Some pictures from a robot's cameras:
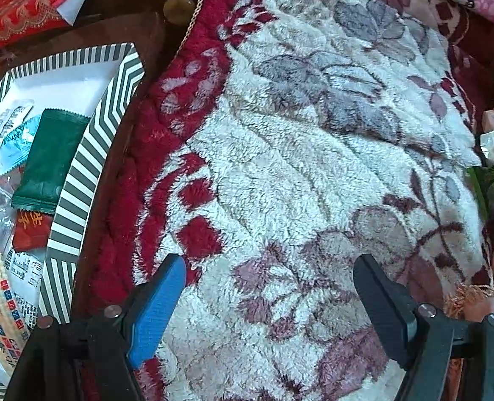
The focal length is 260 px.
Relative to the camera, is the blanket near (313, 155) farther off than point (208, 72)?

no

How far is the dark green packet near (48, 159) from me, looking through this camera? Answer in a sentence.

The dark green packet near (48, 159) sits 15.3 cm from the camera.

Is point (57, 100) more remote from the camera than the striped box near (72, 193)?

yes

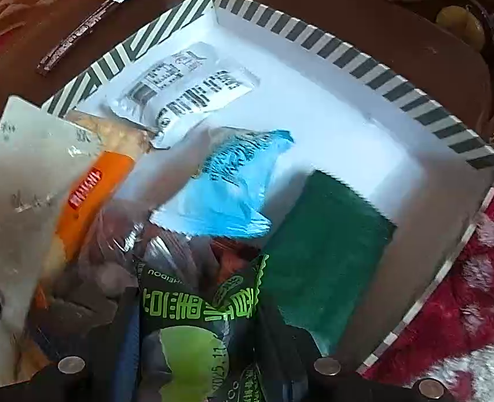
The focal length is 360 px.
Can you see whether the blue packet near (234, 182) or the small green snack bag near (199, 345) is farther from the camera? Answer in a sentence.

Out of the blue packet near (234, 182) and the small green snack bag near (199, 345), the one further from the camera is the blue packet.

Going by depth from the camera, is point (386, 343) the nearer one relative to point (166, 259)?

yes

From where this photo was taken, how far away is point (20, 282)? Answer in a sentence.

Measured from the camera, point (20, 282) is 11.9 cm away.

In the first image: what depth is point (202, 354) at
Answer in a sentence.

Seen from the camera, point (202, 354) lies at a depth of 15.4 cm.

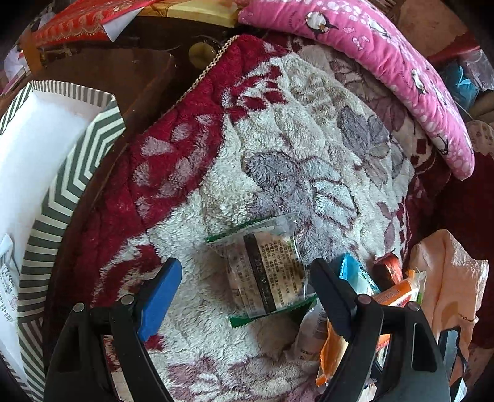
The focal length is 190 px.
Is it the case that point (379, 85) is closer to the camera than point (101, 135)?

no

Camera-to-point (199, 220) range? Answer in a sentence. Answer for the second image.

Along the camera's viewing axis, point (199, 220) is 14.8 cm out.

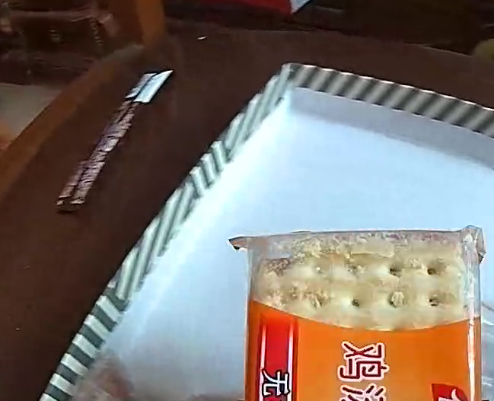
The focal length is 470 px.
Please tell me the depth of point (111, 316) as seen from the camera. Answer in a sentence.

Point (111, 316) appears at a camera distance of 20.7 cm.

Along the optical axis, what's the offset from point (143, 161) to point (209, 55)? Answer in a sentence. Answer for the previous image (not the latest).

Point (209, 55) is more remote from the camera than point (143, 161) by 18.3 cm.

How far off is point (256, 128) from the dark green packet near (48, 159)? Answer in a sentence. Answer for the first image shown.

distance from the dark green packet near (48, 159) to point (256, 128) is roughly 16.9 cm

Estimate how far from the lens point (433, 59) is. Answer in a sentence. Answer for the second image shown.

Seen from the camera, point (433, 59) lies at a depth of 22.6 cm.

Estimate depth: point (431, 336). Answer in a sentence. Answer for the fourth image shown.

Relative to the camera, point (431, 336) sits at a depth of 9.6 cm.

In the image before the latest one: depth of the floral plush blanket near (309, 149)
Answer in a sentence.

The estimated depth of the floral plush blanket near (309, 149) from the camera is 18.4 cm.

